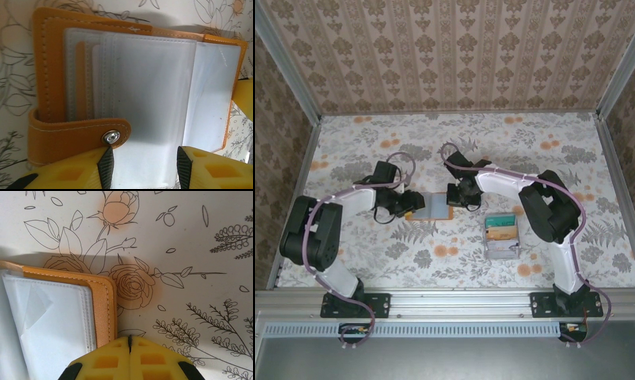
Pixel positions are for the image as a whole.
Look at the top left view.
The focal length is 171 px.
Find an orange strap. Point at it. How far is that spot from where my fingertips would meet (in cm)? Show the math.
Where the fingertips would meet: at (144, 154), depth ≈ 9.4 cm
Orange strap: at (66, 140), depth ≈ 7.4 cm
Ahead = object depth − fingertip depth = 7.4 − 9.4 = -2.0 cm
Right of the fingertips ≈ -3.5 cm
Down from the fingertips ≈ -1.3 cm
Total distance = √(ahead² + right² + down²) = √((-2.0)² + (-3.5)² + (-1.3)²) = 4.2 cm
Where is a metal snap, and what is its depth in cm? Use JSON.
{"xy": [111, 137], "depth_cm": 8.6}
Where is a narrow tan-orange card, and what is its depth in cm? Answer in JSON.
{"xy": [80, 81], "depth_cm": 7.8}
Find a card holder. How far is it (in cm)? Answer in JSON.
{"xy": [52, 65], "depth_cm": 7.1}
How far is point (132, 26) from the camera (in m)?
0.09
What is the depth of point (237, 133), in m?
0.21
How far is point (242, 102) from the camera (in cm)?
14.9
